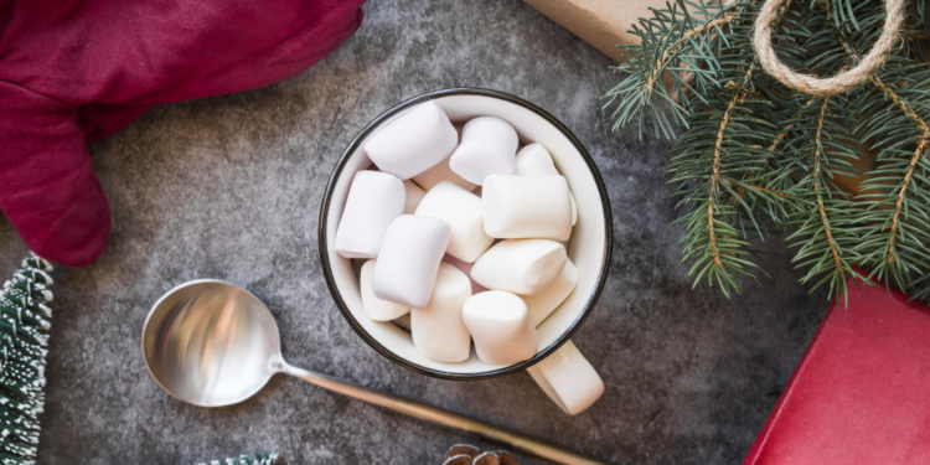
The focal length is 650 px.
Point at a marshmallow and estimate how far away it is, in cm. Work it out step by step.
Position in the image: (444, 319)
Opposite edges: (438, 360), (450, 264)
Apparent span = sqrt((450 - 438)^2 + (360 - 264)^2) = 97 px
True span: about 2.6 cm
Distance = focal length * true span / apparent span = 650 * 2.6 / 97 = 17.4 cm
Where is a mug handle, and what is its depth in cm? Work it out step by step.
Position in the image: (568, 380)
Opposite edges: (544, 358), (593, 402)
Apparent span = sqrt((593 - 544)^2 + (402 - 358)^2) = 66 px
True span: about 1.9 cm
Distance = focal length * true span / apparent span = 650 * 1.9 / 66 = 18.7 cm
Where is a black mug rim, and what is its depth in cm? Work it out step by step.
Position in the image: (347, 310)
Opposite edges: (320, 248), (610, 221)
Apparent span = sqrt((610 - 320)^2 + (248 - 221)^2) = 291 px
True span: about 7.8 cm
Distance = focal length * true span / apparent span = 650 * 7.8 / 291 = 17.4 cm
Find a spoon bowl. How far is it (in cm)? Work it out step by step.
Position in the image: (211, 344)
Opposite edges: (143, 330), (280, 357)
Apparent span = sqrt((280 - 143)^2 + (357 - 330)^2) = 140 px
True span: about 4.6 cm
Distance = focal length * true span / apparent span = 650 * 4.6 / 140 = 21.4 cm
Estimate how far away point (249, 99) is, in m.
0.22
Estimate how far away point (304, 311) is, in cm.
21.5
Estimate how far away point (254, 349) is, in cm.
21.2
